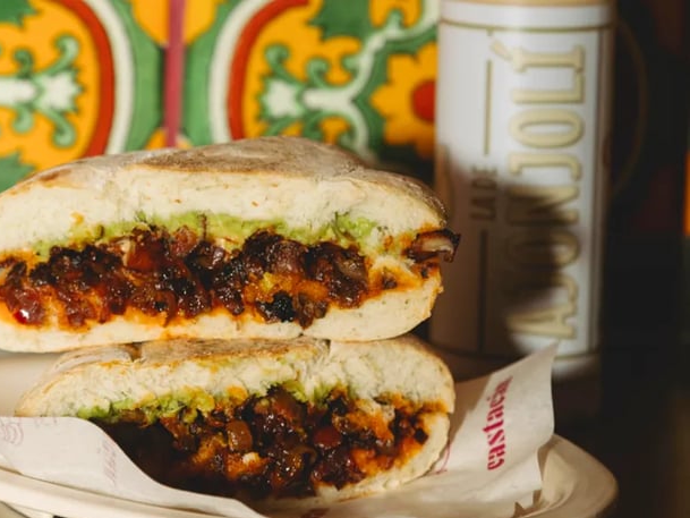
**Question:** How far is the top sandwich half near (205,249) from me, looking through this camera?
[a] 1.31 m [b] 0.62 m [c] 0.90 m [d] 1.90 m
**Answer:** b

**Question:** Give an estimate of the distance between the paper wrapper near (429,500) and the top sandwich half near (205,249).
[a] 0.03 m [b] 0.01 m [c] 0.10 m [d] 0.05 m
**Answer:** c

